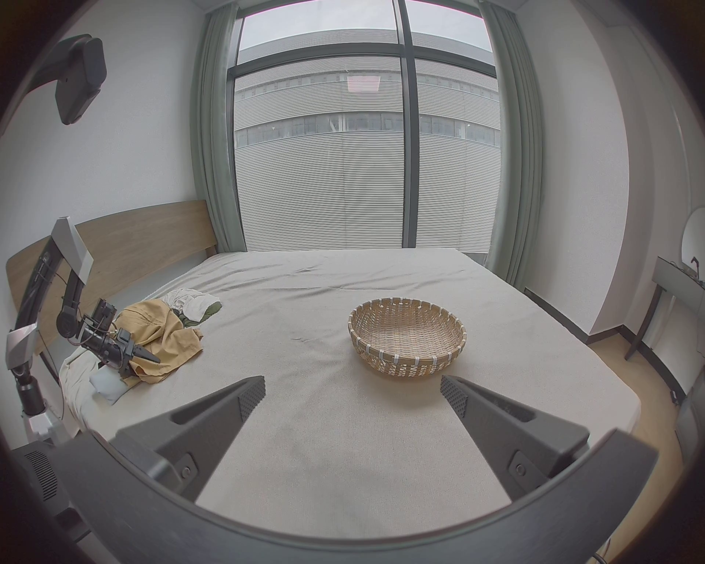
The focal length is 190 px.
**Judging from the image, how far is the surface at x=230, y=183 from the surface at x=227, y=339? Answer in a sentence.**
The distance is about 1.302 meters.

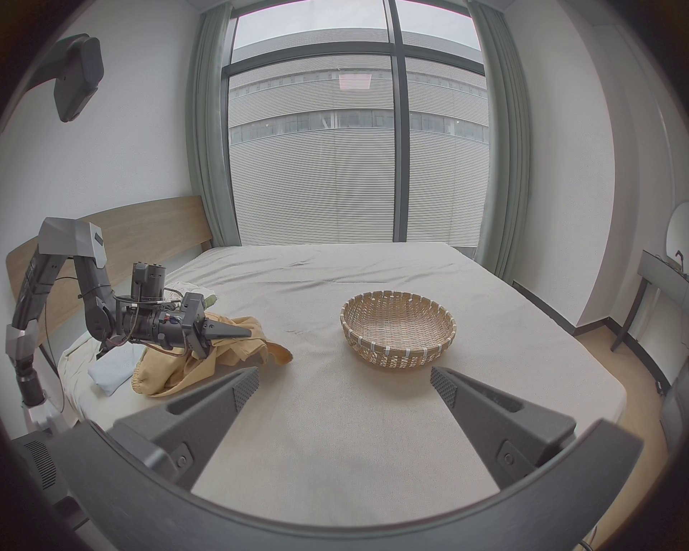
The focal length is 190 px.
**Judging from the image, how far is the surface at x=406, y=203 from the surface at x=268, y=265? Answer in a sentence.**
The distance is about 1.054 meters.

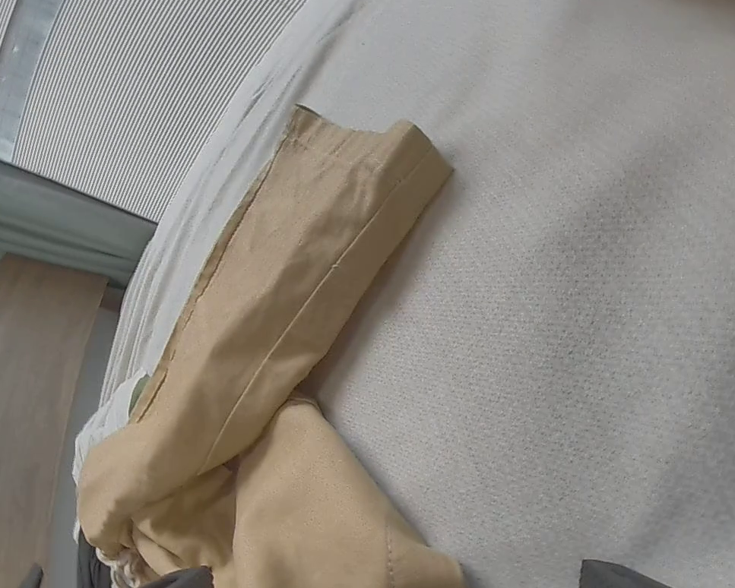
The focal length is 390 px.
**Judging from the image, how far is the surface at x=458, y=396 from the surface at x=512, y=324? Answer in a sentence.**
The distance is about 0.025 meters.

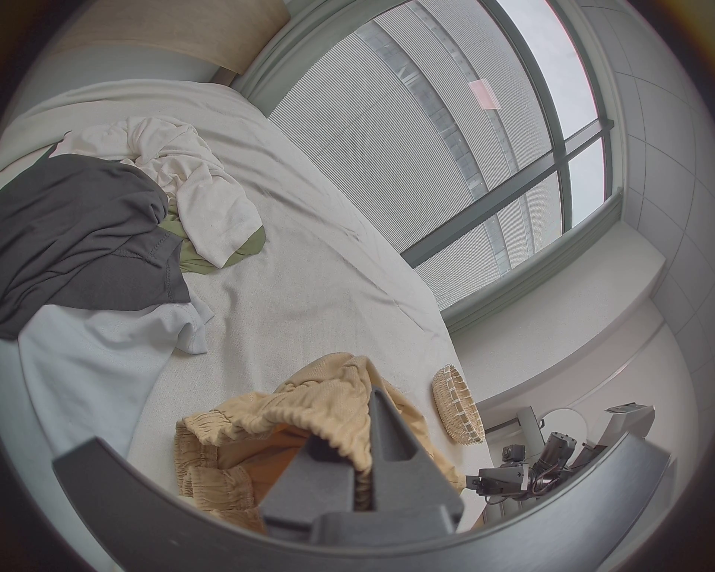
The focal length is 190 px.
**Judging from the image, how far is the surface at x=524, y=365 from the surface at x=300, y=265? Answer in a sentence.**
The distance is about 2.026 meters.

